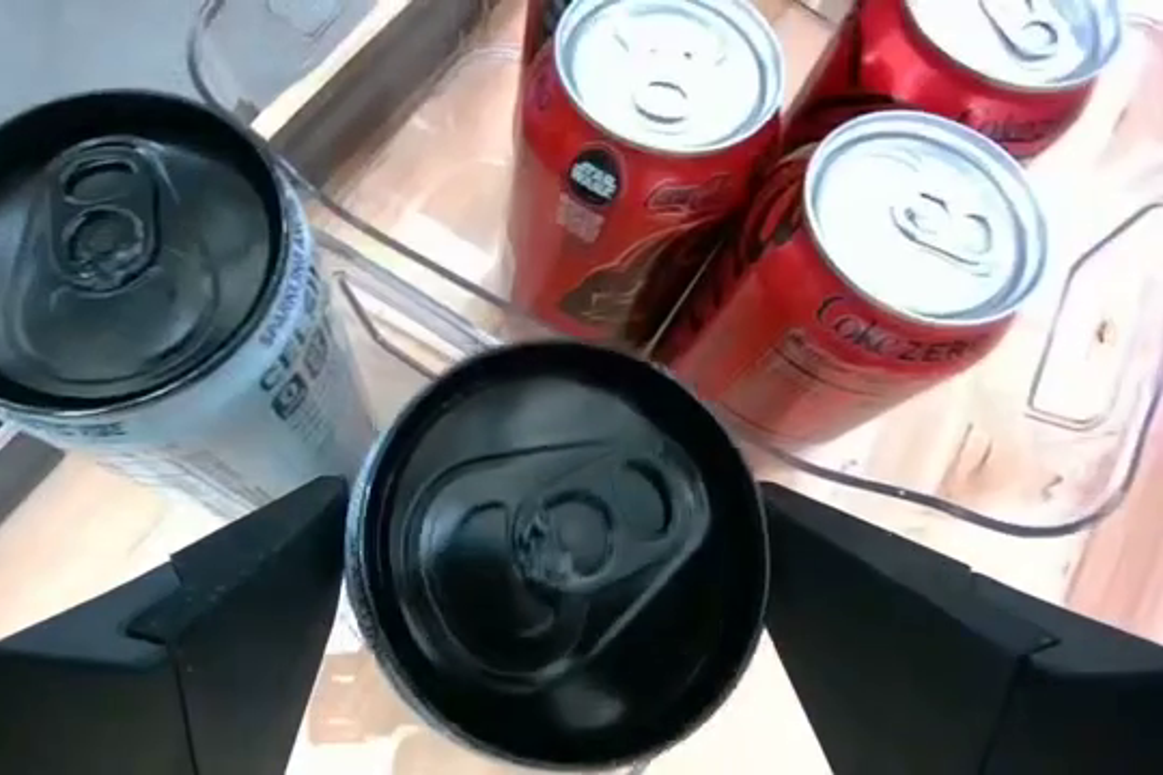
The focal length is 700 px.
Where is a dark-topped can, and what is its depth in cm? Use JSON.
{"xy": [556, 571], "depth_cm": 9.6}
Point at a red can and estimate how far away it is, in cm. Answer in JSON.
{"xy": [869, 283], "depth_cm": 14.6}
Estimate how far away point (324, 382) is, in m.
0.127
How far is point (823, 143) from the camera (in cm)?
15.5
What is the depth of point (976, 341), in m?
0.149
